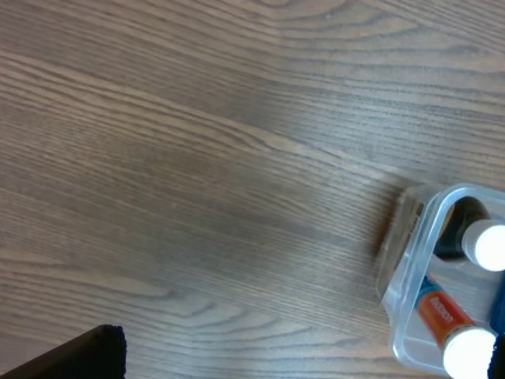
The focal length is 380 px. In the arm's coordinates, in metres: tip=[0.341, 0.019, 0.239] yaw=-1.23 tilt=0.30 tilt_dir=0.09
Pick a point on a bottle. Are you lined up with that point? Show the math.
Bottle: pixel (476, 239)
Going straight down, the gripper lands at: (283, 206)
Offset right in the picture ≈ 0.117 m
Offset up in the picture ≈ -0.005 m
Picture right, in the arm's axes = (cos(yaw), sin(yaw)) = (cos(-1.23), sin(-1.23)) = (0.334, -0.942)
Picture up, in the arm's axes = (-sin(yaw), cos(yaw)) = (0.942, 0.334)
Move = offset right × picture right + offset up × picture up = 0.117 × (0.334, -0.942) + (-0.005) × (0.942, 0.334) = (0.034, -0.112) m
Goal = tip + move = (0.341, 0.019) + (0.034, -0.112) = (0.375, -0.093) m
Length of the move = √(0.034² + (-0.112)²) = 0.117 m
Lined up (within 0.02 m)? 0.117 ≥ 0.02, so no
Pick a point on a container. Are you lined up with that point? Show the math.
Container: pixel (407, 260)
Going straight down, the gripper lands at: (283, 206)
Offset right in the picture ≈ 0.086 m
Offset up in the picture ≈ -0.027 m
Picture right, in the arm's axes = (cos(yaw), sin(yaw)) = (cos(-1.23), sin(-1.23)) = (0.334, -0.942)
Picture up, in the arm's axes = (-sin(yaw), cos(yaw)) = (0.942, 0.334)
Move = offset right × picture right + offset up × picture up = 0.086 × (0.334, -0.942) + (-0.027) × (0.942, 0.334) = (0.003, -0.090) m
Goal = tip + move = (0.341, 0.019) + (0.003, -0.090) = (0.344, -0.071) m
Length of the move = √(0.003² + (-0.090)²) = 0.090 m
Lined up (within 0.02 m)? 0.090 ≥ 0.02, so no
